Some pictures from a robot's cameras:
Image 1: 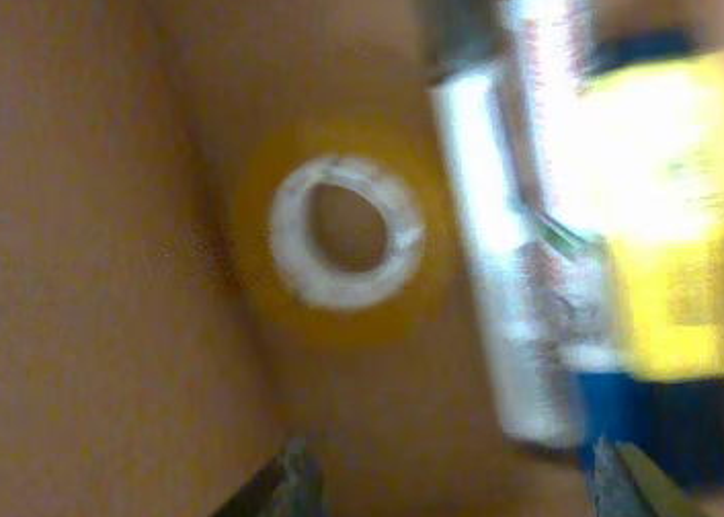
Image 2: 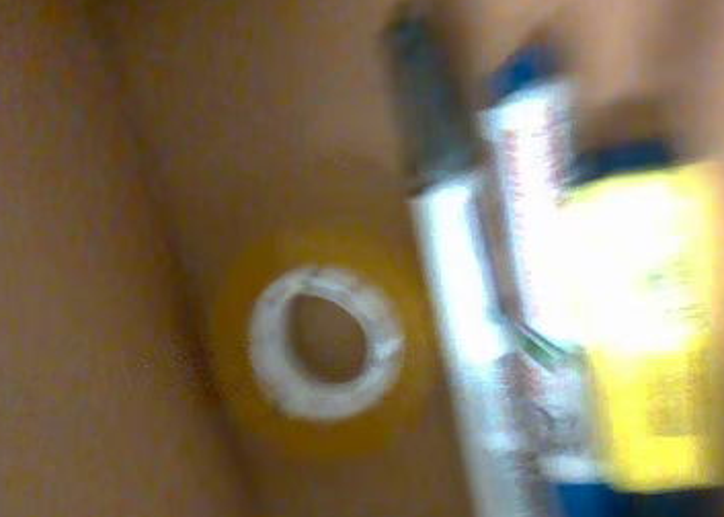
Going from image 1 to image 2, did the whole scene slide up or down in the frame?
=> down
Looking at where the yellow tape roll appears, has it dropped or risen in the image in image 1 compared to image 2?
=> risen
